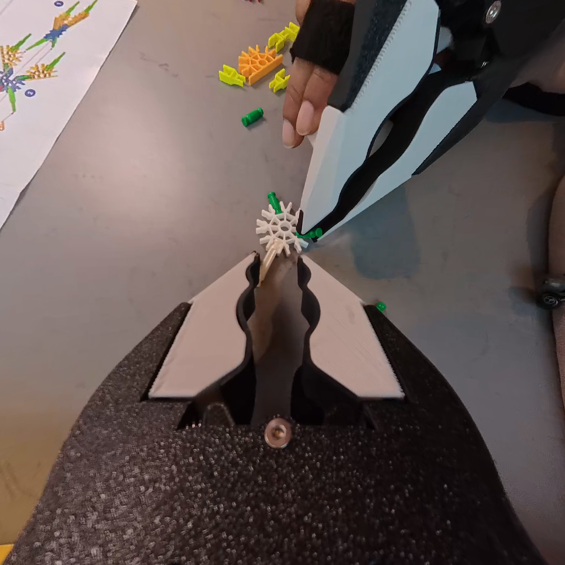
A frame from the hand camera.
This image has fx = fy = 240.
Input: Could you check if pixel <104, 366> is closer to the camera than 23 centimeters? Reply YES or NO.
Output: YES
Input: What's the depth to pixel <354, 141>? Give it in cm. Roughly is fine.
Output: 11 centimeters
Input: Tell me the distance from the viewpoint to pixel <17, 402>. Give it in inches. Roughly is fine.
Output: 5 inches
